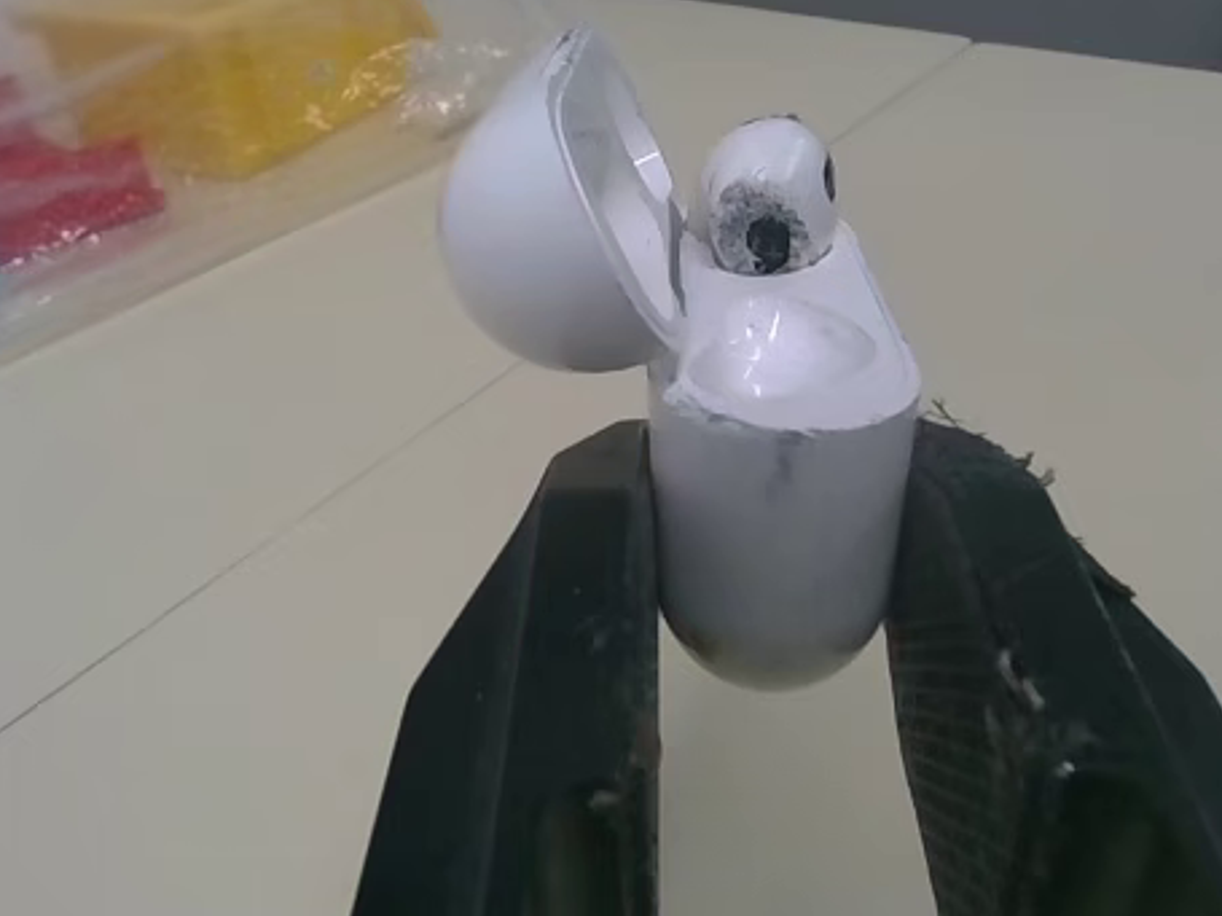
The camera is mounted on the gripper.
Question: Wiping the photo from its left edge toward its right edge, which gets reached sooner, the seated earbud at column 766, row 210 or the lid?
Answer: the lid

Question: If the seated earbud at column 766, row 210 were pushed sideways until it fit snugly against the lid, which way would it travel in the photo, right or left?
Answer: left

